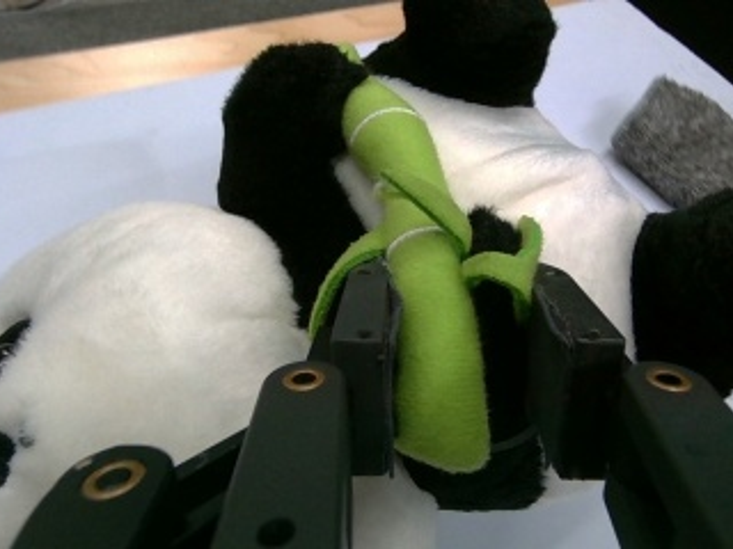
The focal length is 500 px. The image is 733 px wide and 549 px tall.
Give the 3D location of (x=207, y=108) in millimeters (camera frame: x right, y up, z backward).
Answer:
(-89, 94, -288)

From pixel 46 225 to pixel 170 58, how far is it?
0.16 m

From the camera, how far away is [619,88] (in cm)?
38.1

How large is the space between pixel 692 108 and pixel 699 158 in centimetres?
3.6

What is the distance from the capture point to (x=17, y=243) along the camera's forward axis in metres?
0.23

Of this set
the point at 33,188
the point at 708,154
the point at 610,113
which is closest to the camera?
the point at 33,188

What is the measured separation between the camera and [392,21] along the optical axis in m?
0.40

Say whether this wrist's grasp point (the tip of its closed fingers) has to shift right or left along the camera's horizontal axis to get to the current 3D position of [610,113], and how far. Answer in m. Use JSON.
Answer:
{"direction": "right", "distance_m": 0.165}

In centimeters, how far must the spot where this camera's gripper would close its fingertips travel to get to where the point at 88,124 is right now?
24.1

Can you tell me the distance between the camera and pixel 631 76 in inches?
15.56

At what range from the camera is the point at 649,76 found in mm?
401

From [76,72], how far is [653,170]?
365mm

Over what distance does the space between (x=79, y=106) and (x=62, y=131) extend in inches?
0.76

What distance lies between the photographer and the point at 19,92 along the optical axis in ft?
0.98

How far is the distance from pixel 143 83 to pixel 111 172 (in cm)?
9.2

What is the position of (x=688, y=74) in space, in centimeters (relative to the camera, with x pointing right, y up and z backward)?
(28.8, 18.0, -41.7)

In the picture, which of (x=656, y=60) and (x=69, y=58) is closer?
(x=69, y=58)

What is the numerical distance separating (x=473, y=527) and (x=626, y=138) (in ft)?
0.84

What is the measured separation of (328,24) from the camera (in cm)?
38.3

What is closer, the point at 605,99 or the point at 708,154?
the point at 708,154

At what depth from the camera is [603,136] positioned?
1.129ft

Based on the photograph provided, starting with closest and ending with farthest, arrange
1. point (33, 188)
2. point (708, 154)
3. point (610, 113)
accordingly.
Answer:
point (33, 188), point (708, 154), point (610, 113)

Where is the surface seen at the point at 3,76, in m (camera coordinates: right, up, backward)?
(-0.207, 0.114, -0.302)

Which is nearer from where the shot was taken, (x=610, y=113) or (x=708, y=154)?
(x=708, y=154)

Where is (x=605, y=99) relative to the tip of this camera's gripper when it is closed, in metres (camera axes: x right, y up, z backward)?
(0.166, 0.143, -0.259)

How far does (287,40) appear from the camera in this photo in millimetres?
362
